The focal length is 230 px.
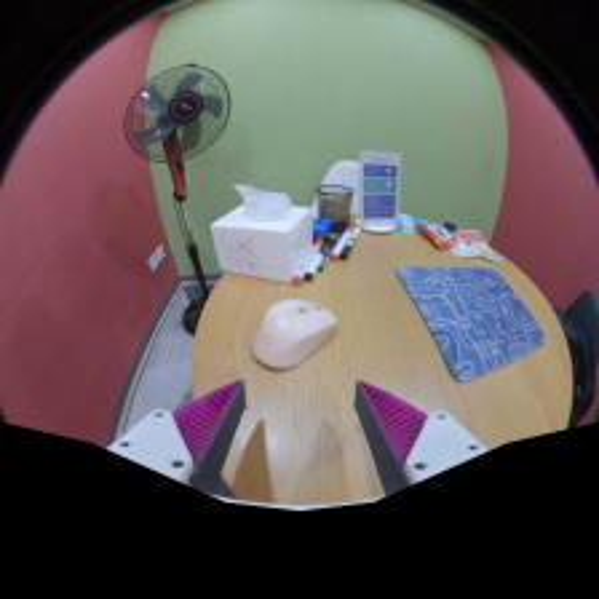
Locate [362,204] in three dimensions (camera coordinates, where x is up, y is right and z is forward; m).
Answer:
(0.218, 0.144, 0.499)

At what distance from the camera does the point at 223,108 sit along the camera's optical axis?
65.7 cm

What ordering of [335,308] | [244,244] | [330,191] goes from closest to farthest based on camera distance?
[335,308] < [244,244] < [330,191]

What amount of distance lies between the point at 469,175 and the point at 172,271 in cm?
214.1

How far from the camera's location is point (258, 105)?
0.870 meters

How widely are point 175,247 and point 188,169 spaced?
1.826 ft

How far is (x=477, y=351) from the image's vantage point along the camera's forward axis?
0.831ft

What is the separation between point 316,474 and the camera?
16.8cm

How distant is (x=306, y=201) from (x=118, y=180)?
3.484 ft

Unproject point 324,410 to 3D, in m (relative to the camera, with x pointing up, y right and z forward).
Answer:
(-0.115, 0.026, 0.220)

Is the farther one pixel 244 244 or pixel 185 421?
pixel 244 244

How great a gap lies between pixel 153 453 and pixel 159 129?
0.905 metres

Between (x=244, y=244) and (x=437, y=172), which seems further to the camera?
(x=437, y=172)

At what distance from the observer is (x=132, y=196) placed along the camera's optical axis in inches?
36.50

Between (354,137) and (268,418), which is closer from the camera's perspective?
(268,418)

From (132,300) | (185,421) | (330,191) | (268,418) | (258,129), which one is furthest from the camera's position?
(132,300)

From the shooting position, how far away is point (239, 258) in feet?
1.260

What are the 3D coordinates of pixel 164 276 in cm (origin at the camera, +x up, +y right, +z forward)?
(14.6, -90.1, 136.7)

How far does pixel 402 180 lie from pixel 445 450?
4.677ft

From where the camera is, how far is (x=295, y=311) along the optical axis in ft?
0.904

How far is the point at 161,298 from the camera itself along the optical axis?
1335 millimetres

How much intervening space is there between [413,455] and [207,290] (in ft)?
4.197

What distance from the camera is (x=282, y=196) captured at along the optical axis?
0.335 metres
